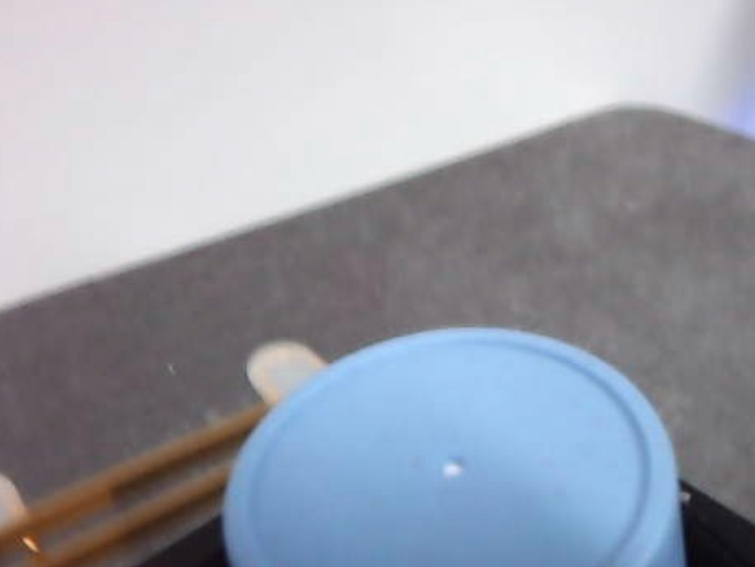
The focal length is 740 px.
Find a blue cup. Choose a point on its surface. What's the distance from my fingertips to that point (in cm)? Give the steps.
Where the fingertips would meet: at (472, 501), depth ≈ 13.3 cm
Blue cup: at (452, 515), depth ≈ 8.4 cm
Forward = object depth − fingertip depth = 8.4 − 13.3 = -4.9 cm
Right of the fingertips ≈ -0.2 cm
Down from the fingertips ≈ -0.8 cm
Straight-line distance = √(forward² + right² + down²) = √((-4.9)² + (-0.2)² + (-0.8)²) = 5.0 cm
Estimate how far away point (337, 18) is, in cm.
56.1
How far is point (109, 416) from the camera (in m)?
0.42
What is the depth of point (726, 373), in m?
0.44
